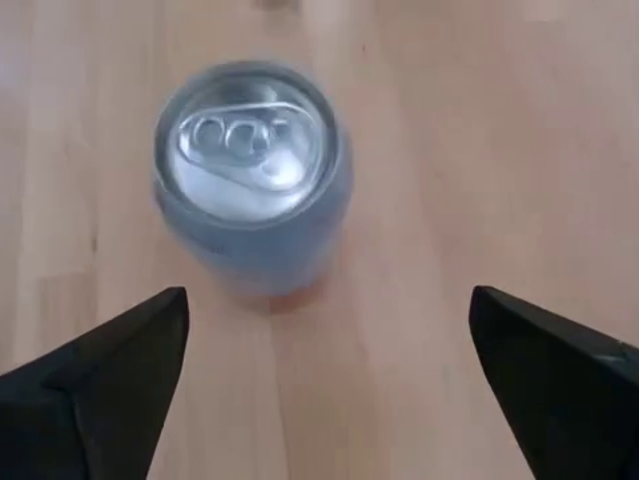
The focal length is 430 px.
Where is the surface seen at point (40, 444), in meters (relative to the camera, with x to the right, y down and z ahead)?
(-0.034, 0.025, 0.051)

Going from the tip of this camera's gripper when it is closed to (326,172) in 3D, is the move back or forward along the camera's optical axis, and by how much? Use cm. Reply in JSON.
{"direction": "forward", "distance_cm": 2.3}

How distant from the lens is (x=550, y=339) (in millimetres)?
82

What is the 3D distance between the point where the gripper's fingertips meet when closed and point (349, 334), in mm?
123

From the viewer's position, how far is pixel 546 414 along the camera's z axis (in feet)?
0.273

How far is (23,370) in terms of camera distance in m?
0.062

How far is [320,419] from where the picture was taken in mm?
215

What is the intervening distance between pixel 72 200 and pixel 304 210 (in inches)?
7.41

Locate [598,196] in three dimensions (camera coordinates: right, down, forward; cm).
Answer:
(15.6, -2.4, 25.2)

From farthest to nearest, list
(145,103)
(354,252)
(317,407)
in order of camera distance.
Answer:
(145,103)
(354,252)
(317,407)

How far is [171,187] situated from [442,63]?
216 millimetres

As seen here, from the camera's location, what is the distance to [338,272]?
0.780 ft

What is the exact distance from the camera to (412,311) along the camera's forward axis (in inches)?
9.11

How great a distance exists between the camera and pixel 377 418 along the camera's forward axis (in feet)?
0.706

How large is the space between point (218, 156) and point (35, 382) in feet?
0.285

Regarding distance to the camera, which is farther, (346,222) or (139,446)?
(346,222)

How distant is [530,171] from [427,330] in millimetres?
111

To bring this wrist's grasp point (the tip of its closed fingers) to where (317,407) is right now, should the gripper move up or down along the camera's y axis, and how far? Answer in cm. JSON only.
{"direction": "down", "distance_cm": 6.5}

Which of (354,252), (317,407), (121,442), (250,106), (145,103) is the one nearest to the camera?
(121,442)

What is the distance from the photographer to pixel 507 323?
94 millimetres

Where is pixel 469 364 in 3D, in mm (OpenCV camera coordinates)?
(75, 63, 223)

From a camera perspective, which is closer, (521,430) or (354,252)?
(521,430)

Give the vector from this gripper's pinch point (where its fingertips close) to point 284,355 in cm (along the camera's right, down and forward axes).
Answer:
(-2.2, 4.1, 11.5)

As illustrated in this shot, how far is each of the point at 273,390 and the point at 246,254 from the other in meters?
0.105

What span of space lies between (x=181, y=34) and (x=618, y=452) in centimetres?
31.5

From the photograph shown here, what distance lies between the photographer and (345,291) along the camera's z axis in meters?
0.235
